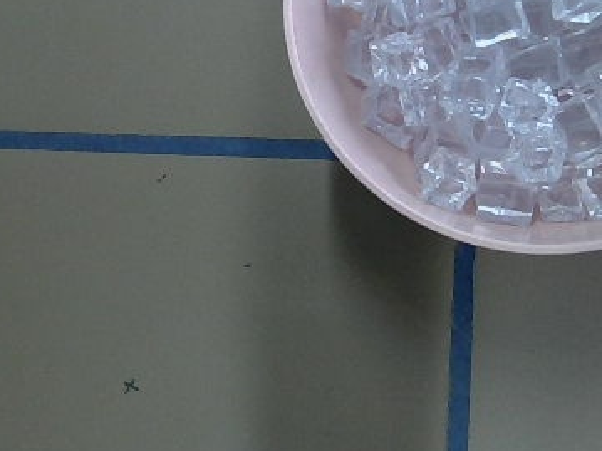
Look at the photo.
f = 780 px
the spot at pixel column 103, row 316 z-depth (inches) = 16.7
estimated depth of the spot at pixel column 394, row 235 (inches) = 15.3
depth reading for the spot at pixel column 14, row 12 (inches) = 17.5
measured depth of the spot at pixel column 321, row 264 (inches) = 15.6
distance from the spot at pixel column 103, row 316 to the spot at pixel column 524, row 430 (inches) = 8.7
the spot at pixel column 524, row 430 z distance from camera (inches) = 14.5
